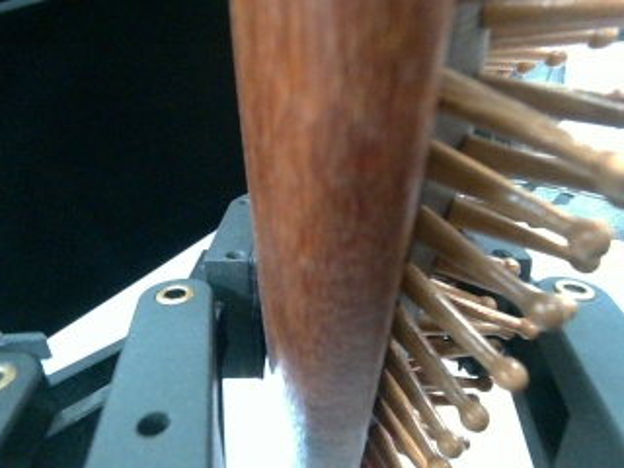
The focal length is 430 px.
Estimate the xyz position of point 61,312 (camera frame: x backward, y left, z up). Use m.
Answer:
(-1.211, 0.712, -0.225)

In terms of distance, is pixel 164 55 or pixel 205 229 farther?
pixel 205 229

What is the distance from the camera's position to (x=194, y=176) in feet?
4.162

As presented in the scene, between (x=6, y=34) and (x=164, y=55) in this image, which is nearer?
(x=6, y=34)

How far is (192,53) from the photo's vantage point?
3.722ft

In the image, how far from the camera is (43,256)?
1.133m

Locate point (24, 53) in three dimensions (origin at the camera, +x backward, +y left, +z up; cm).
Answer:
(-93.5, 63.1, 39.6)

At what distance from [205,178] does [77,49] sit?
45.9 cm

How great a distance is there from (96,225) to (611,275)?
1.182 meters

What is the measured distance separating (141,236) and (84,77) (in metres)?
0.456

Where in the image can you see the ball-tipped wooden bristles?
[517, 201]

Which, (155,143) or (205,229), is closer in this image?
(155,143)

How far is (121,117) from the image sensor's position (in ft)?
3.612

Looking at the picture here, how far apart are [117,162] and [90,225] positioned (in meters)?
0.191

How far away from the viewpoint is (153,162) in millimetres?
1188

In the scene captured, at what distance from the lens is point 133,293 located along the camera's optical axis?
1.703 feet

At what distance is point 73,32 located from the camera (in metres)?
0.968

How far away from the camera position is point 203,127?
1.232 m
